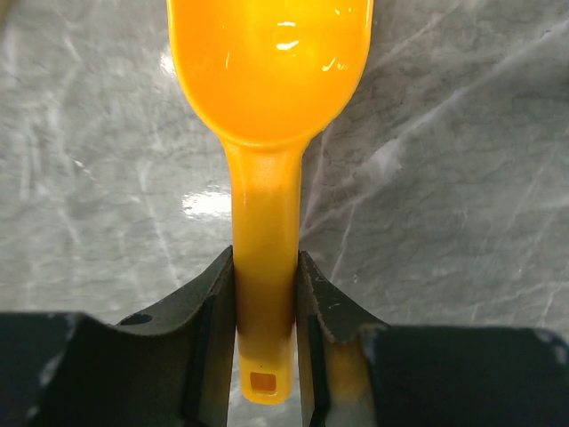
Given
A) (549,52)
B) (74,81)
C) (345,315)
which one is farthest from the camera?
(74,81)

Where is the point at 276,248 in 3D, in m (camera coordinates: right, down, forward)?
(-0.002, 0.011, 0.120)

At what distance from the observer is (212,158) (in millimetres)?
157

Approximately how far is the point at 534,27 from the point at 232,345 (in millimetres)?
159

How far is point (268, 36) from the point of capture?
0.108m

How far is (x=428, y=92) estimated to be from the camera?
139 mm

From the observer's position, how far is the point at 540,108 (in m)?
0.137

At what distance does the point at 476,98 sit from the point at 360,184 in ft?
0.187

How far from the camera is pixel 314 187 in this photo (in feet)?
0.516

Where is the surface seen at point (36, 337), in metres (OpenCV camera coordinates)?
(-0.024, 0.012, 0.033)

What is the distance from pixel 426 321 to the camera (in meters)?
0.175

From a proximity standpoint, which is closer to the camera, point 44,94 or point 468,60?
point 468,60

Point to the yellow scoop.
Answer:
(268, 72)

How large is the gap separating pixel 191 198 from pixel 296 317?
2.96 inches

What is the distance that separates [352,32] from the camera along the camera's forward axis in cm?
10.4

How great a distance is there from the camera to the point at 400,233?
0.161 m

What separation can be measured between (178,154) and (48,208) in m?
0.077

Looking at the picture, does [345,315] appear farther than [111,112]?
No
